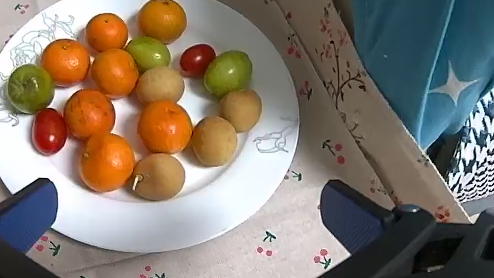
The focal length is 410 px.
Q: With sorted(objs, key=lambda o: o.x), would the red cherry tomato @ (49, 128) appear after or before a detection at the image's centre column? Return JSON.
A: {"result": "before"}
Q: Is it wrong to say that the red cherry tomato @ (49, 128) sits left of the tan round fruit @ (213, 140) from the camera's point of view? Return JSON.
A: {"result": "no"}
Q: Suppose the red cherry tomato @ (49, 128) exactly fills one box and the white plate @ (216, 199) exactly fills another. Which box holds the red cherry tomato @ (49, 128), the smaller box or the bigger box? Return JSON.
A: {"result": "the smaller box"}
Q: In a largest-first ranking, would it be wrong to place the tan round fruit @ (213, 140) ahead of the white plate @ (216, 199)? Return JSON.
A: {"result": "yes"}
